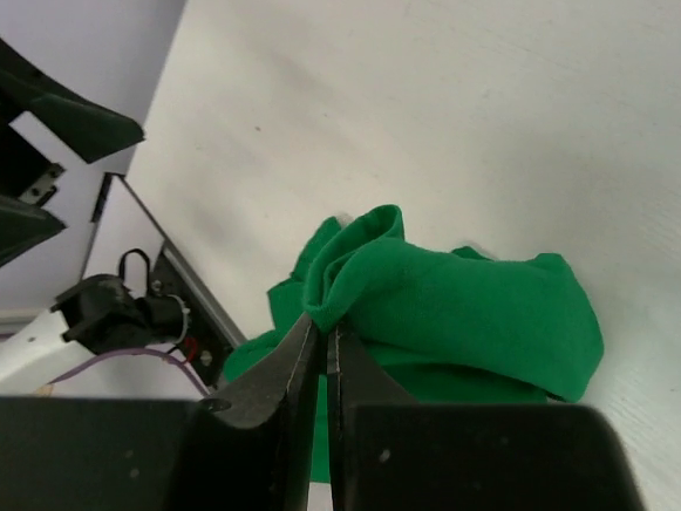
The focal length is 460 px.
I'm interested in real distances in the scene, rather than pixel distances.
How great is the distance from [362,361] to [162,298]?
54.4 centimetres

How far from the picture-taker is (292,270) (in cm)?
49.1

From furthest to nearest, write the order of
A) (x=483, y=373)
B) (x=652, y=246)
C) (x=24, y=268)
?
(x=24, y=268)
(x=652, y=246)
(x=483, y=373)

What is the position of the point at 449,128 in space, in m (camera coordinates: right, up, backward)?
(0.091, 0.106, -0.386)

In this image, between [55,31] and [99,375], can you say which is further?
[99,375]

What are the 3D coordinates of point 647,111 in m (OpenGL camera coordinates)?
(0.199, 0.093, -0.295)

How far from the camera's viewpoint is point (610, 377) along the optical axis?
0.988 feet

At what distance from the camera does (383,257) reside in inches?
5.85

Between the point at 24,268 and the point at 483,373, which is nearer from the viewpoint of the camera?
the point at 483,373

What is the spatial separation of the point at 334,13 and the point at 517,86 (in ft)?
0.727

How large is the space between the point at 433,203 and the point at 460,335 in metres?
0.240

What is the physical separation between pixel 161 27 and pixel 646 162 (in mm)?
676

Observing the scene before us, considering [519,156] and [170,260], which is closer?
[519,156]

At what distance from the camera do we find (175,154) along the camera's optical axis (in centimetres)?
65.8

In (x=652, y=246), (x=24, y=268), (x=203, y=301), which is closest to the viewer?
(x=652, y=246)

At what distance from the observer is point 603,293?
30.6cm

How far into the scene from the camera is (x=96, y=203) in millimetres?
792

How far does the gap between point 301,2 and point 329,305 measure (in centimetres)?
47.7

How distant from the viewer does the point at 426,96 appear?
401mm

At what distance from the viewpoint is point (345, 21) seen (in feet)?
1.524

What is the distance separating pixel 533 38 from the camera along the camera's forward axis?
345mm

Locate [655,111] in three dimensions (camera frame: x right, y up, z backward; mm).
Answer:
(203, 92, -292)

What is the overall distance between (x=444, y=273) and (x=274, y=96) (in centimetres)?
42.1
